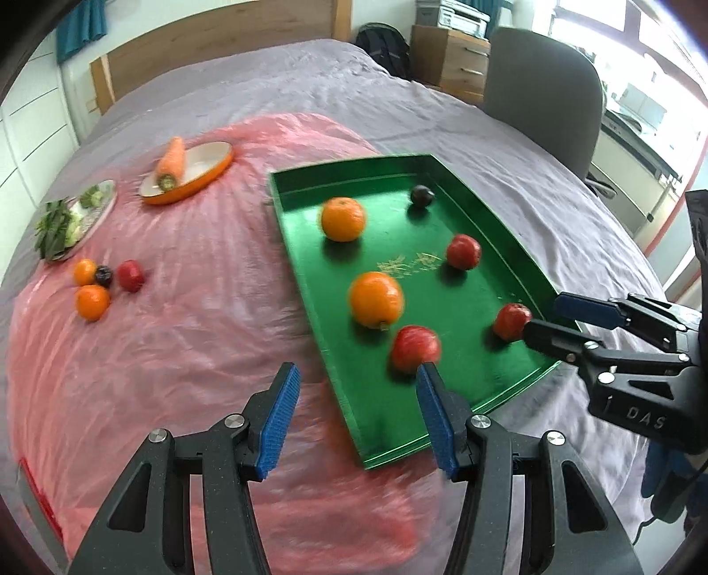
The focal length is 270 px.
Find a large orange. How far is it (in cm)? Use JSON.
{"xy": [376, 299], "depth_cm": 18.9}
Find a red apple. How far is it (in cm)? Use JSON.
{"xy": [415, 348], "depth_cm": 17.4}
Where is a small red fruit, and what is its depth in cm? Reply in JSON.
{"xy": [130, 276], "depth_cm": 21.3}
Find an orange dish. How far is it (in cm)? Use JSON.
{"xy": [188, 177], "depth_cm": 33.0}
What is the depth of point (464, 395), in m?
0.183
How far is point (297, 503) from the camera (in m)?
0.123
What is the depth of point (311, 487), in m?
0.136
